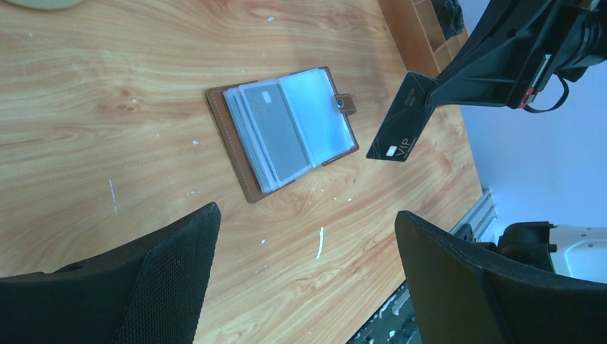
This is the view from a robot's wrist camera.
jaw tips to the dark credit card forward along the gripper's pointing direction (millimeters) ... 139
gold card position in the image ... gold card not visible
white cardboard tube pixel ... not in frame
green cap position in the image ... green cap not found
